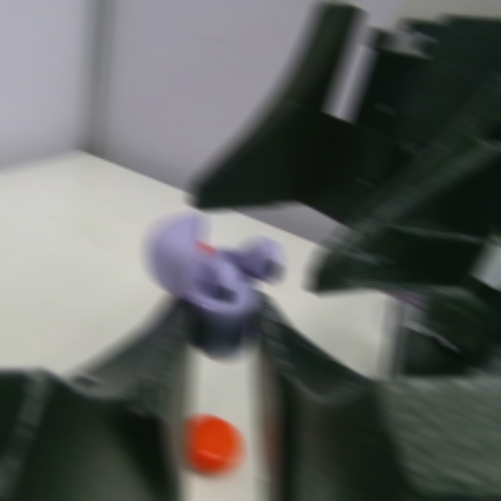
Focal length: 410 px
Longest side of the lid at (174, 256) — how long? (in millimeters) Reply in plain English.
The true length of the lid at (174, 256), not its pixel size, is 26 millimeters.

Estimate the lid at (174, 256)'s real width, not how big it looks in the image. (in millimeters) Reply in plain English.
The width of the lid at (174, 256) is 17 millimeters.

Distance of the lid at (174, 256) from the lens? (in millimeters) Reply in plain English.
The camera's distance to the lid at (174, 256) comes out to 129 millimeters.

